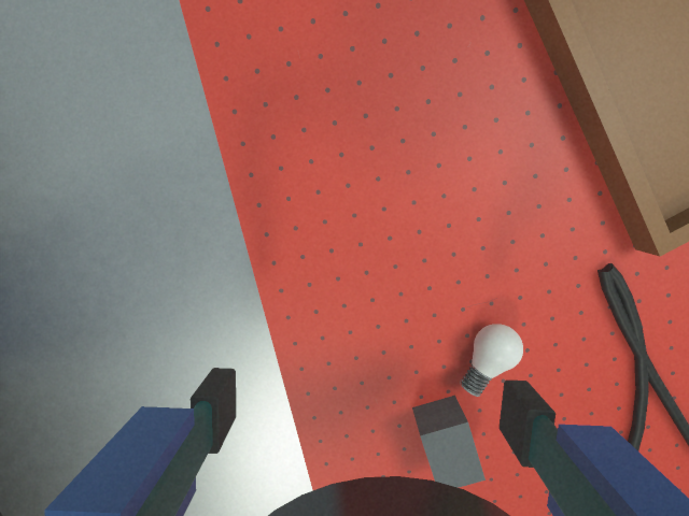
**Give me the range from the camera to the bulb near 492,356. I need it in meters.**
0.193

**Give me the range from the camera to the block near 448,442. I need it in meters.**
0.199

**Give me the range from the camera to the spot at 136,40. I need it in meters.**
0.185

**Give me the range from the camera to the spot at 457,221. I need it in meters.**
0.201

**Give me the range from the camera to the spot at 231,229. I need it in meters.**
0.203

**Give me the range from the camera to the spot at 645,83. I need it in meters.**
0.185

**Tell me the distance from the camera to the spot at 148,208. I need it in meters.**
0.201

